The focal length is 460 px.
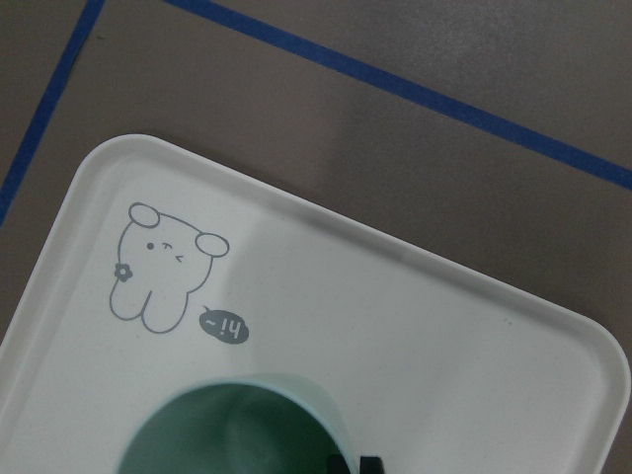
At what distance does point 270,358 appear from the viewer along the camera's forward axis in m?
0.25

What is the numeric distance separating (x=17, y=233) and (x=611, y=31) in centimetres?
35.1

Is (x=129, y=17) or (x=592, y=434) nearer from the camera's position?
(x=592, y=434)

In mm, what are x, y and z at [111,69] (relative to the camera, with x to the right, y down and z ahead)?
(-117, -95, 259)

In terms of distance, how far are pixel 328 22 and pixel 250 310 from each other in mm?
166

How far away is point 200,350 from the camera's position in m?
0.25

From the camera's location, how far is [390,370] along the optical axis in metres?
0.24

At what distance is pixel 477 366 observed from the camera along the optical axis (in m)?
0.24

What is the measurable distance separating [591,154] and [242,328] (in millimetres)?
212

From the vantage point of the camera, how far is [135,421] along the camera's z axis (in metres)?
0.25

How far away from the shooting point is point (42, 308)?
24.7 cm

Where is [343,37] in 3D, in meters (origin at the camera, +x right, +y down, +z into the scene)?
(0.015, -0.111, 0.255)

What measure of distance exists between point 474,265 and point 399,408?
0.286ft

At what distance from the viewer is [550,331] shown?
24.2cm

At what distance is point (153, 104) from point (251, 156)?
0.208ft

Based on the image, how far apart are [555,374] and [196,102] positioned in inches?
9.68

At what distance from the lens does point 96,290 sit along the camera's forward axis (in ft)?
0.82

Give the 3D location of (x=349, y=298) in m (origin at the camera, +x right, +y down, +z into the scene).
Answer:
(0.018, 0.034, 0.247)

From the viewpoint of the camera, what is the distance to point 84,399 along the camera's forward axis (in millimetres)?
249
